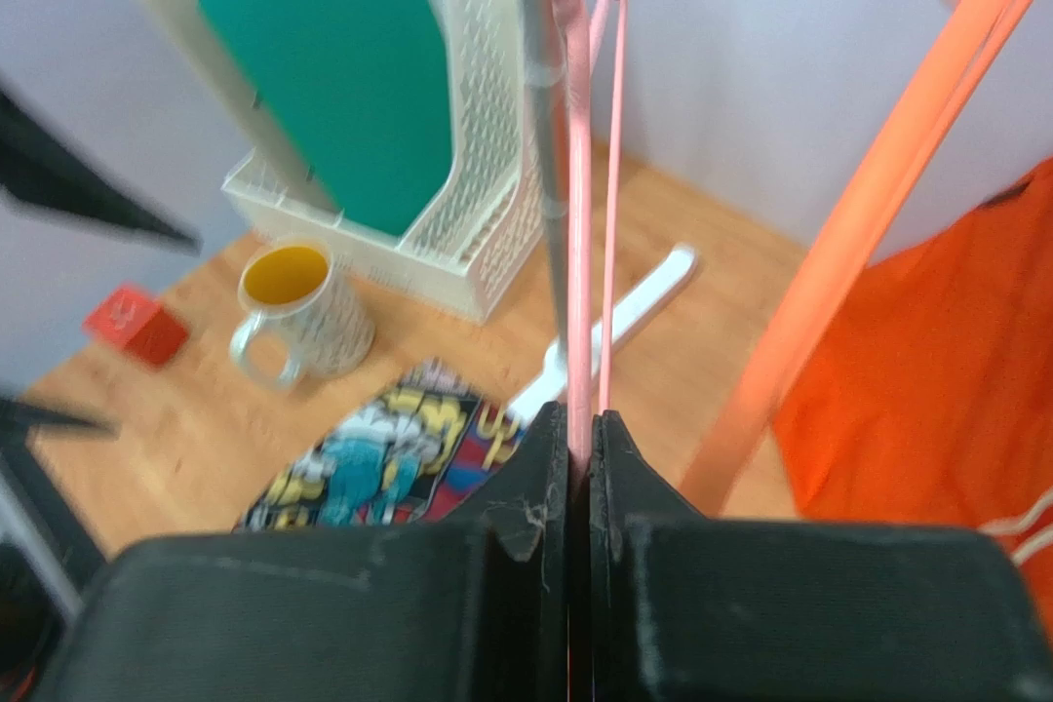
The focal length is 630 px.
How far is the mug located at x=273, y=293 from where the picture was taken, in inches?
24 in.
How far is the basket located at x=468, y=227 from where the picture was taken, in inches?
29 in.
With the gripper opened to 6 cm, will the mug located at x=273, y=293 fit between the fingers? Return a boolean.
False
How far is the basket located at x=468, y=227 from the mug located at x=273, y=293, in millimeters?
227 mm.
